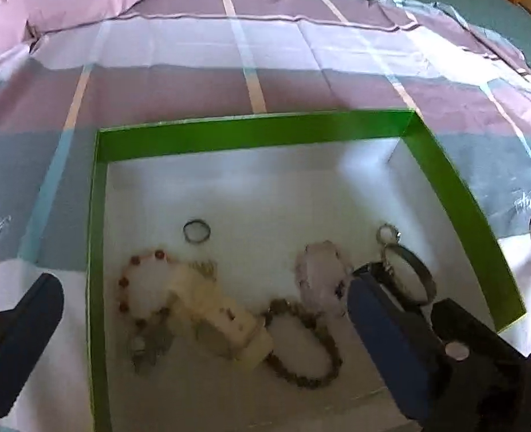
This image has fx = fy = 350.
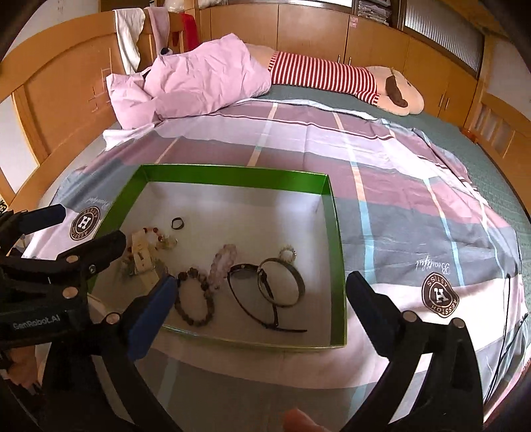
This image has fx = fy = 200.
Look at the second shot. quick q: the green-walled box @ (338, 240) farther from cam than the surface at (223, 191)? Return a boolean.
False
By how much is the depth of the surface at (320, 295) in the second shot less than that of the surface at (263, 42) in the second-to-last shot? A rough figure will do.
24 cm
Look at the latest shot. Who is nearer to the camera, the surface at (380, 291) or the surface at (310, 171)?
The surface at (380, 291)
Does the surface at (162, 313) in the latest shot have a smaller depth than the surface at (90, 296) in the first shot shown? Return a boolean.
True
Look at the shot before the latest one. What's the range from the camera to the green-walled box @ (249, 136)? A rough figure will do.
27 cm
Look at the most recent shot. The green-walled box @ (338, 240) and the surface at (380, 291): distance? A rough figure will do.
11 cm
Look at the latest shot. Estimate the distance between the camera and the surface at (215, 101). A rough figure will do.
53 cm
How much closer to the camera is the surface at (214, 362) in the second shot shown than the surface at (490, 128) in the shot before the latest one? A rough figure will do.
26 cm
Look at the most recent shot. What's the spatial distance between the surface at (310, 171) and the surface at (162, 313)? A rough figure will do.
35 cm
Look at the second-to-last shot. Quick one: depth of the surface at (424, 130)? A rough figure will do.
29 cm
